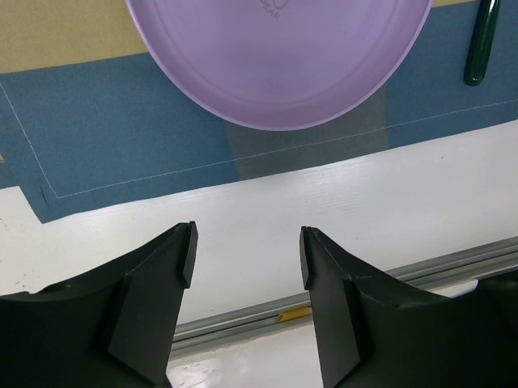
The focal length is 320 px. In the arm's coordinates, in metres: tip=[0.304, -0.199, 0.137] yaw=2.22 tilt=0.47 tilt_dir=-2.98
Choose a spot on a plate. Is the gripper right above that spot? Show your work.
Plate: pixel (283, 56)
Spot straight below the gripper: (217, 150)
Offset right in the image: about 0.053 m
Offset up in the image: about 0.069 m
Image right, in the arm's axes = (cos(yaw), sin(yaw)) = (cos(2.22), sin(2.22)) = (-0.605, 0.797)
Image up, in the arm's axes = (-sin(yaw), cos(yaw)) = (-0.797, -0.605)
Move = offset right * image right + offset up * image up = 0.053 * (-0.605, 0.797) + 0.069 * (-0.797, -0.605) = (-0.087, 0.000) m
New position = tip + move = (0.304, -0.199) + (-0.087, 0.000) = (0.217, -0.199) m
Distance to move = sqrt((-0.087)^2 + 0.000^2) = 0.087 m
Lined up (within 0.02 m)? 0.087 >= 0.02, so no
